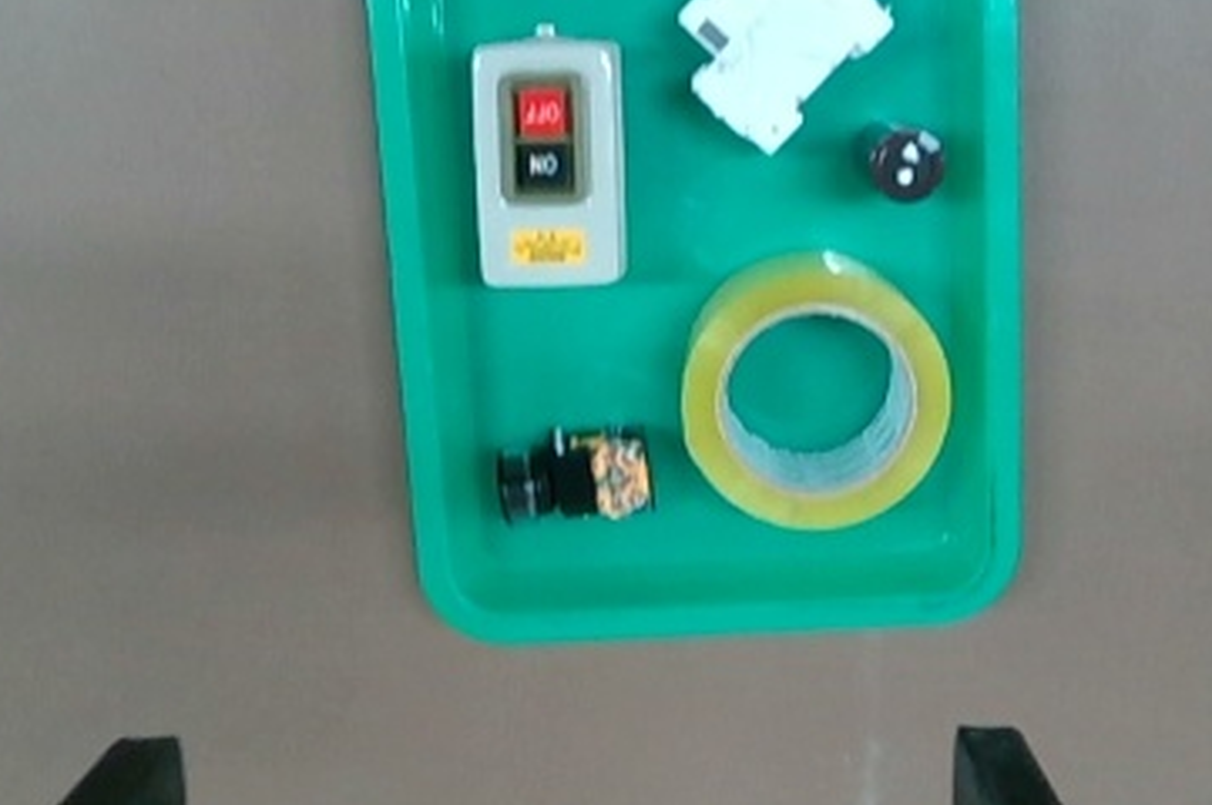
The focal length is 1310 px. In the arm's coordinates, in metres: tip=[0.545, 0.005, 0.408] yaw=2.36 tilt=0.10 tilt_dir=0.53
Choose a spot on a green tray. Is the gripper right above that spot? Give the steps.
Green tray: pixel (434, 558)
Going straight down, the gripper lands at: (659, 232)
Gap right in the picture ~ -0.101 m
Gap up in the picture ~ -0.138 m
Picture right, in the arm's axes = (cos(yaw), sin(yaw)) = (cos(2.36), sin(2.36)) = (-0.710, 0.704)
Picture up, in the arm's axes = (-sin(yaw), cos(yaw)) = (-0.704, -0.710)
Move = gap right * picture right + gap up * picture up = -0.101 * (-0.710, 0.704) + (-0.138) * (-0.704, -0.710) = (0.169, 0.027) m
Target = tip + move = (0.545, 0.005) + (0.169, 0.027) = (0.714, 0.032) m
Length of the move = sqrt(0.169**2 + 0.027**2) = 0.171 m
Lined up (within 0.02 m)? 0.171 >= 0.02, so no
